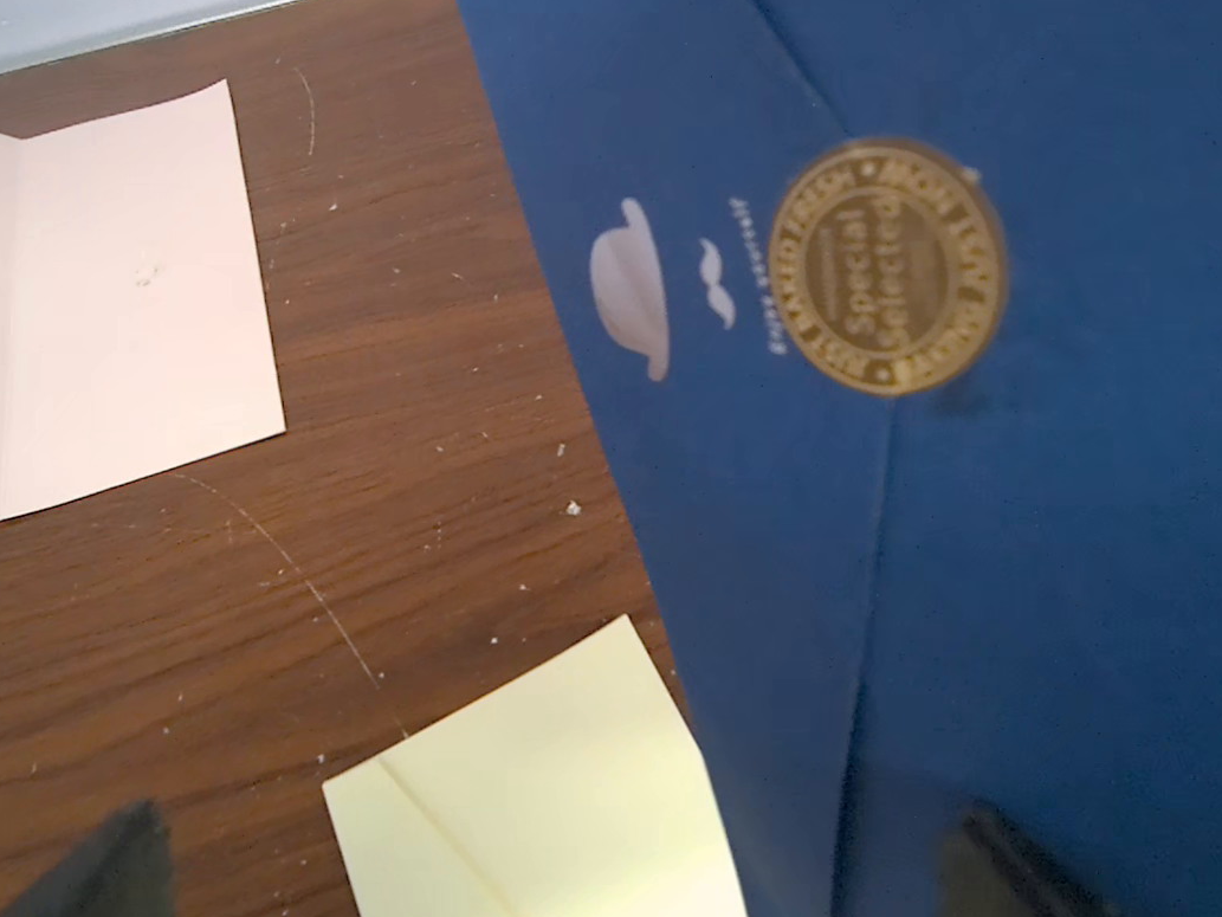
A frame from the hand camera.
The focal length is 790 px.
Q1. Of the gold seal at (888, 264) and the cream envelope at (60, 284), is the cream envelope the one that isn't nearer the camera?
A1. yes

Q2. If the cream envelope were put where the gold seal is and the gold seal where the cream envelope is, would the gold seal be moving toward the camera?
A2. no

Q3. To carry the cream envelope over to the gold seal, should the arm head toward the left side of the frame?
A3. no

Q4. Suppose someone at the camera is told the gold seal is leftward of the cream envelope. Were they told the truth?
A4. no

